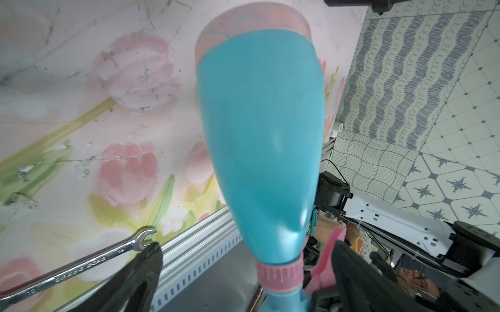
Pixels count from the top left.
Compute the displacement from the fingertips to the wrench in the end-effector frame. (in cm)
18.5 left / 9.5 down / 4.4 forward
